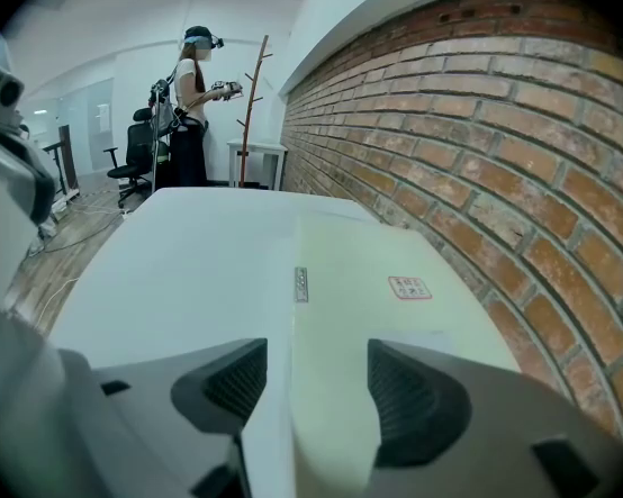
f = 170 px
the camera and the surface at (386, 117) less than 20 centimetres apart?
no
Find the pale yellow flat plastic folder. Give the pixel, then the depth in cm.
(366, 268), 14.1 centimetres
